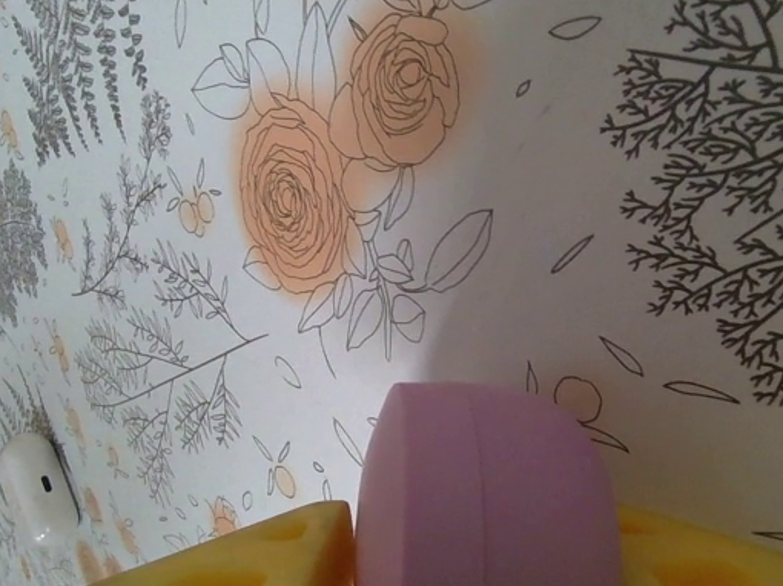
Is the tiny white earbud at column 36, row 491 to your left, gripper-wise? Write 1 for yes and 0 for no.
1
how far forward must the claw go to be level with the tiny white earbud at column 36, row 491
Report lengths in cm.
15.6 cm
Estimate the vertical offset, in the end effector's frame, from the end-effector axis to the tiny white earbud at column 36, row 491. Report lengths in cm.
down: 13.8 cm
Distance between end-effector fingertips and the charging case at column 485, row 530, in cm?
3.0 cm
